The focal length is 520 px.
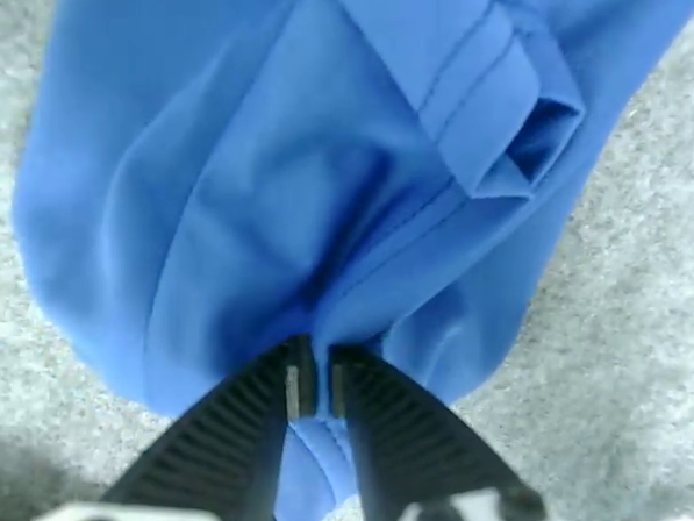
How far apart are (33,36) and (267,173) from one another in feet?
0.242

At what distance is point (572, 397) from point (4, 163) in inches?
8.34

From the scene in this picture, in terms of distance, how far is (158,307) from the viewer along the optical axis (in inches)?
5.57

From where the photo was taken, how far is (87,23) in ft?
0.396

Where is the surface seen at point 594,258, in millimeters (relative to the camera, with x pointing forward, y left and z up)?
(179, -84, 1)

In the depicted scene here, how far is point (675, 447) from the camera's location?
22.1 centimetres

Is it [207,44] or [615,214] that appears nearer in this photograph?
[207,44]

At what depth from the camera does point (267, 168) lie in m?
0.129

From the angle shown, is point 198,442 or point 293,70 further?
point 293,70

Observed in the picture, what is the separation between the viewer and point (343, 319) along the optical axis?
130mm

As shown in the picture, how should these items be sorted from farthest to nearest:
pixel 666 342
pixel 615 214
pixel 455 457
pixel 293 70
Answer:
pixel 666 342 → pixel 615 214 → pixel 293 70 → pixel 455 457

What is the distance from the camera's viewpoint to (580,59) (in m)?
0.122

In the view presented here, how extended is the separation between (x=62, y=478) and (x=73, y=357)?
0.200 ft

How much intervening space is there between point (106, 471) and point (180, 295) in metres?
0.113

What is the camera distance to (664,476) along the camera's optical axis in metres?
0.226

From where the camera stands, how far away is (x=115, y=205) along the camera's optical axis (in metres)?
0.134

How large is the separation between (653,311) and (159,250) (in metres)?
0.170

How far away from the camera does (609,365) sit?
0.201 metres

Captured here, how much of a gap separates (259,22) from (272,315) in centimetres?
7.2

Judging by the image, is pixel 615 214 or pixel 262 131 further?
pixel 615 214

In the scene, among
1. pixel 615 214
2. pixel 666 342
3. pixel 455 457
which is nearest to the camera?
pixel 455 457

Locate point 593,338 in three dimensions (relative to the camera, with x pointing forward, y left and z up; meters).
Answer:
(0.195, -0.091, -0.029)

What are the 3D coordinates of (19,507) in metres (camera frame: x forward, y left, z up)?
(0.215, 0.135, -0.101)
